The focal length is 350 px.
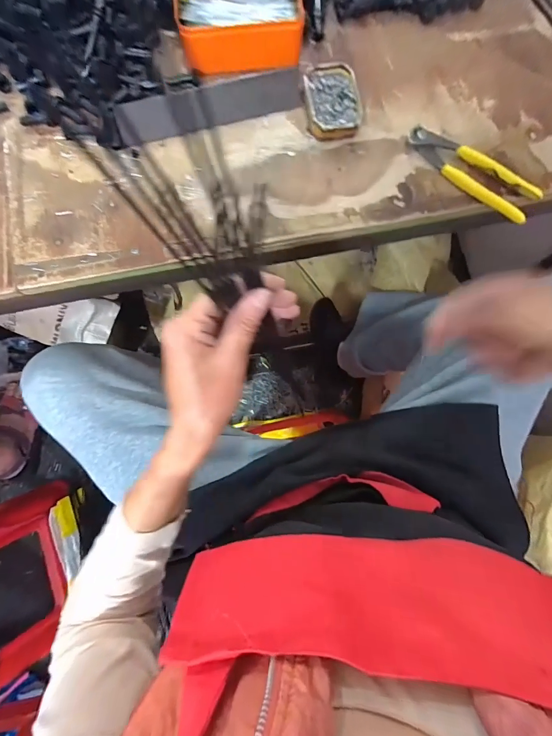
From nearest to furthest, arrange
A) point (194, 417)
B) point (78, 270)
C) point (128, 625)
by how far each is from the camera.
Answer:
point (194, 417)
point (128, 625)
point (78, 270)

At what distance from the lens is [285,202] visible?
40.3 centimetres

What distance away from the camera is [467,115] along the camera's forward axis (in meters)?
0.42

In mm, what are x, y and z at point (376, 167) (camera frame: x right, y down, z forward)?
(119, -237, 409)

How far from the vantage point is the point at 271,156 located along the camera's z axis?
1.347ft

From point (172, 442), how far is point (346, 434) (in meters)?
0.25

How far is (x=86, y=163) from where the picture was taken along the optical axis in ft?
1.32

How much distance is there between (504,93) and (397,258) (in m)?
0.35

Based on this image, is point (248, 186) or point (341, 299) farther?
point (341, 299)

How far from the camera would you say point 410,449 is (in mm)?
452

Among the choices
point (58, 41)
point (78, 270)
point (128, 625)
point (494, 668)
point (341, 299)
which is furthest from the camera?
point (341, 299)

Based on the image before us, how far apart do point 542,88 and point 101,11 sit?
542mm

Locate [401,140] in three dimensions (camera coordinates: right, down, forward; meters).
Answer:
(0.151, -0.275, 0.417)

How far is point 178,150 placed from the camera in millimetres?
413

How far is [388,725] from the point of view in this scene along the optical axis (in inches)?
6.31

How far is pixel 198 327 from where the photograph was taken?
23.9cm

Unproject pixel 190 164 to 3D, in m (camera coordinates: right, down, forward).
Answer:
(-0.101, -0.241, 0.409)

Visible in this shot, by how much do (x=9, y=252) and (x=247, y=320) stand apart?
1.044 feet

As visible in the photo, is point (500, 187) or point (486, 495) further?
point (486, 495)

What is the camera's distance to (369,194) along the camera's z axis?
1.329 ft

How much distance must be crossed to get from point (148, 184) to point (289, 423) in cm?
71.8

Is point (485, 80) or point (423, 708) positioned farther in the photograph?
point (485, 80)

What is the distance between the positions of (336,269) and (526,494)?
83.1 cm
